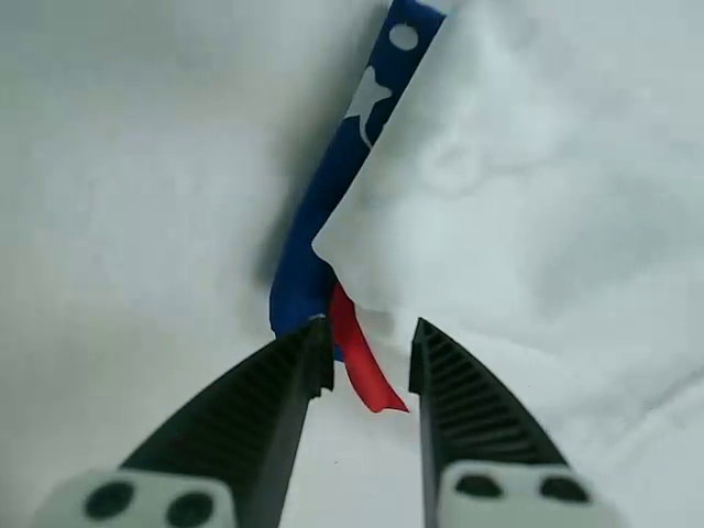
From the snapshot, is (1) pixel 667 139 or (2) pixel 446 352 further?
(1) pixel 667 139

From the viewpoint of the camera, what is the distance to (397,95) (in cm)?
19.2

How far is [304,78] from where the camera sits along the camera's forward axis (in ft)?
0.678

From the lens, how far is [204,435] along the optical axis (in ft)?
0.296

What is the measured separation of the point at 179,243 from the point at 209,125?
5.2cm

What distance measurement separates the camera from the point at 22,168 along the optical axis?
0.202 metres

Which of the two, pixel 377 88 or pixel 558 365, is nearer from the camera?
pixel 377 88

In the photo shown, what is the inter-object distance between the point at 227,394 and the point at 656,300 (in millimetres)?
214

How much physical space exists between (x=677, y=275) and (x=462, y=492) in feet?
0.691

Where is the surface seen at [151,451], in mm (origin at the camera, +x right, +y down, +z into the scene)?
(-37, 32, 86)

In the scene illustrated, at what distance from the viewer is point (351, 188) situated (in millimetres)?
179

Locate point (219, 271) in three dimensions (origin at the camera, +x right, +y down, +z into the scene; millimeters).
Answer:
(-64, 3, 220)

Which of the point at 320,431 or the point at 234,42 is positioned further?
the point at 320,431

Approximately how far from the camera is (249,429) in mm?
92

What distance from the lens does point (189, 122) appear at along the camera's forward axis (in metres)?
0.206

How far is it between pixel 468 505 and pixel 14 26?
0.755ft

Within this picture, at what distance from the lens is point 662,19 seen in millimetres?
217
